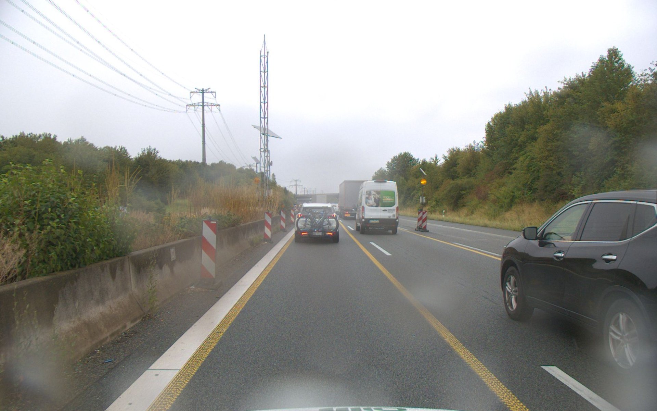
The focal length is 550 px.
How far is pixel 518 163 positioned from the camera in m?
53.0

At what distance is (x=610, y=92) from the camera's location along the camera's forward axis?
130 feet

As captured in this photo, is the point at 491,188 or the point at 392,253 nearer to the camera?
the point at 392,253

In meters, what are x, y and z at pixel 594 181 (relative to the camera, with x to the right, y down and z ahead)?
(18.02, -1.40, 38.20)

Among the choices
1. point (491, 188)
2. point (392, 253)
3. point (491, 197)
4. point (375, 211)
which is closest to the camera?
point (392, 253)

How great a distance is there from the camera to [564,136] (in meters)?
43.6

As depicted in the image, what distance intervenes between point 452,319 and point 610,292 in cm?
247

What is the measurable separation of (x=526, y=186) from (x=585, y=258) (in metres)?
46.1

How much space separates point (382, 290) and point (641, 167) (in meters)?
28.8

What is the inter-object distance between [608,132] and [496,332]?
33.8m

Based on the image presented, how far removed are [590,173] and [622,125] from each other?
4939 mm

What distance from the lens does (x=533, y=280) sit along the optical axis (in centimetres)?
701

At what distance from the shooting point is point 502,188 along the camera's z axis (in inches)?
2197

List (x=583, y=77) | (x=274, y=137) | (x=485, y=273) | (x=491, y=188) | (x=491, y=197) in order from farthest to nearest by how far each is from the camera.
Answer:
(x=491, y=188) > (x=491, y=197) > (x=583, y=77) > (x=274, y=137) > (x=485, y=273)

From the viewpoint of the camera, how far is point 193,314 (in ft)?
25.0

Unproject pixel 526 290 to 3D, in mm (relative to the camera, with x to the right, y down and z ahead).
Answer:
(2520, 1102, 7237)

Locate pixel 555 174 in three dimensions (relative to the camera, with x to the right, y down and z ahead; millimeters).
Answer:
(17968, -2173, 44839)

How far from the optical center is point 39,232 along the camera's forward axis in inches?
222

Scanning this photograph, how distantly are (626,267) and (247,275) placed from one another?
27.0 feet

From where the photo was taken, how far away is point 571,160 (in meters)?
44.3

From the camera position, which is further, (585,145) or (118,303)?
(585,145)

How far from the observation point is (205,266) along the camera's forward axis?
10088 mm

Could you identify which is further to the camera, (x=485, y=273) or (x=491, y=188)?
(x=491, y=188)
